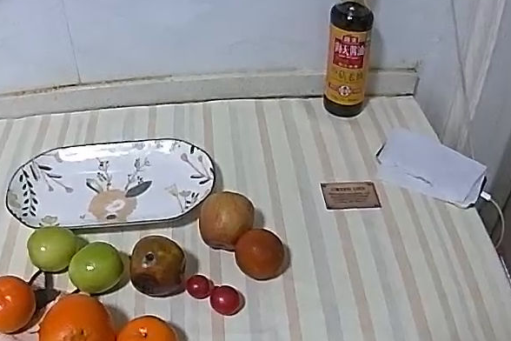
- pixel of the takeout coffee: takeout coffee not visible
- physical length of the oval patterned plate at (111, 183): 0.286 meters
